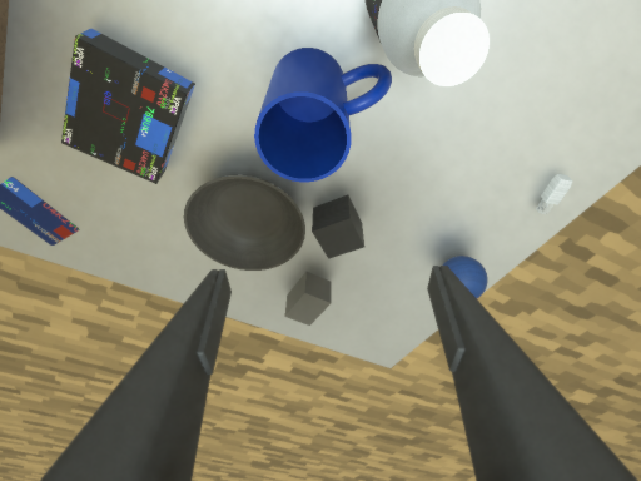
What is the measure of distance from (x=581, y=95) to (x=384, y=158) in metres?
0.18

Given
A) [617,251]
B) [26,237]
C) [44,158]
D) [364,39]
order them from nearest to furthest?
1. [364,39]
2. [44,158]
3. [26,237]
4. [617,251]

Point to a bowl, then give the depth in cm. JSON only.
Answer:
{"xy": [244, 223], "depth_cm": 43.9}

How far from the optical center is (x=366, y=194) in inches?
16.35

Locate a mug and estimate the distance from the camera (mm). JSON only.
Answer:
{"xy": [309, 123], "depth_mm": 355}

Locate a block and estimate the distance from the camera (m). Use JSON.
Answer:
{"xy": [308, 298], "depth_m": 0.474}

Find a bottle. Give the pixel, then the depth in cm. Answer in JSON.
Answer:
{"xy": [438, 39], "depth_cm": 16.2}

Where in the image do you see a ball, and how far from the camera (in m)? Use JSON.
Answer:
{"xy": [470, 273], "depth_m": 0.433}

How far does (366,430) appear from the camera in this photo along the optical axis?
2.31m

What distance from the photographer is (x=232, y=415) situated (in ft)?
7.22

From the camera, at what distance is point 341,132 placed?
298mm

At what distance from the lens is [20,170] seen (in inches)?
15.81

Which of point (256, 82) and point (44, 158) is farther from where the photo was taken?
point (44, 158)

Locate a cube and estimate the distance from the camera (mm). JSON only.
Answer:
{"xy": [337, 227], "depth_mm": 391}

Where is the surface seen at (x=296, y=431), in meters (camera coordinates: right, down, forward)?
(-0.152, 1.187, 2.337)

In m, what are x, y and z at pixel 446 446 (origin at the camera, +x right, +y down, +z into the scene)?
(0.822, 1.345, 2.455)

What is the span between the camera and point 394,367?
1.84 meters

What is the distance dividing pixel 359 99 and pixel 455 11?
0.10m

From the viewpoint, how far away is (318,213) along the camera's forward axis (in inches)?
16.29

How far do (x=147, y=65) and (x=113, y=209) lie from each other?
18.7 cm

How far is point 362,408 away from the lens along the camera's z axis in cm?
212.7

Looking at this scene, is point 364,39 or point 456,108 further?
point 456,108

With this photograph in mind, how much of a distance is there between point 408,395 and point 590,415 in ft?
3.54
